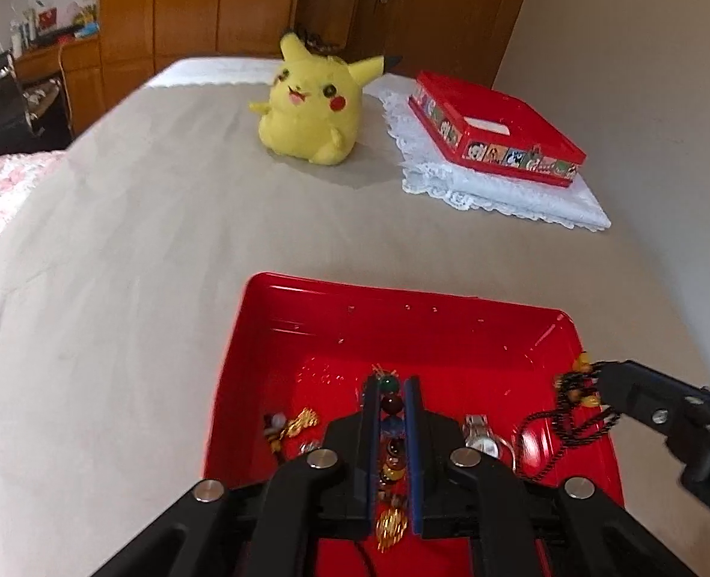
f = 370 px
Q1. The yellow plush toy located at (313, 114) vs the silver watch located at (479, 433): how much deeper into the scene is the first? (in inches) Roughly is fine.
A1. 6

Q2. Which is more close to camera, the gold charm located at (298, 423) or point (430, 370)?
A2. gold charm located at (298, 423)

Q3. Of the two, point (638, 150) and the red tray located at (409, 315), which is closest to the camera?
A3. red tray located at (409, 315)

